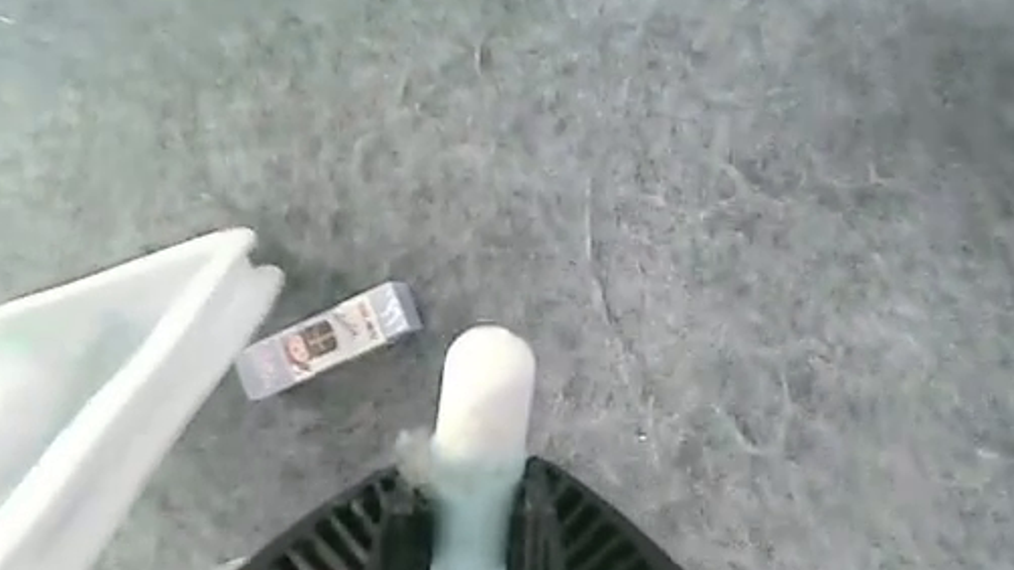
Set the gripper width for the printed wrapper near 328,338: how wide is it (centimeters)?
1.8 centimeters

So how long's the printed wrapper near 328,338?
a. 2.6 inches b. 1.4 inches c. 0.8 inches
a

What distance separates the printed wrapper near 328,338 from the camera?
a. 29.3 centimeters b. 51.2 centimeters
a

